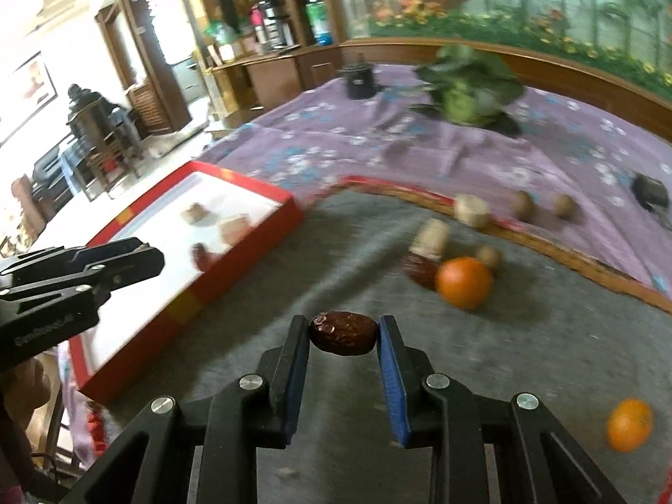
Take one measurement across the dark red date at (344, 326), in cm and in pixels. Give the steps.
Physical size: about 1.8 cm
Edge pixels: (339, 355), (347, 311)
Apparent size = sqrt((347 - 339)^2 + (355 - 311)^2) = 45 px
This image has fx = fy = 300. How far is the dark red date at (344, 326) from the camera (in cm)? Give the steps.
Distance = focal length * physical size / apparent size = 300 * 1.8 / 45 = 12.0 cm
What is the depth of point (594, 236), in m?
0.201
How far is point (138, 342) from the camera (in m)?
0.184
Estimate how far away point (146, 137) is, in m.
3.444
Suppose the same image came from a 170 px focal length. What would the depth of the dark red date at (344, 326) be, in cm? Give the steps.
Distance = focal length * physical size / apparent size = 170 * 1.8 / 45 = 6.8 cm
